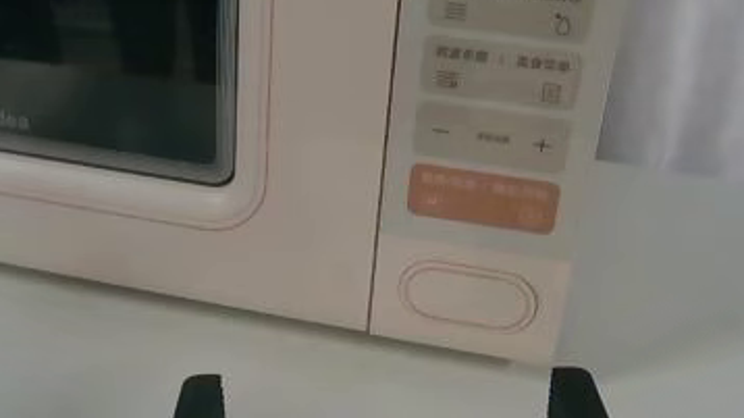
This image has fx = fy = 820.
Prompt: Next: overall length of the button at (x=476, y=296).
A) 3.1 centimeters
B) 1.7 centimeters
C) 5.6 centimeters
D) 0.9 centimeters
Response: C)

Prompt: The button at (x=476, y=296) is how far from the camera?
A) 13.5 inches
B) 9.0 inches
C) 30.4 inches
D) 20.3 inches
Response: A)

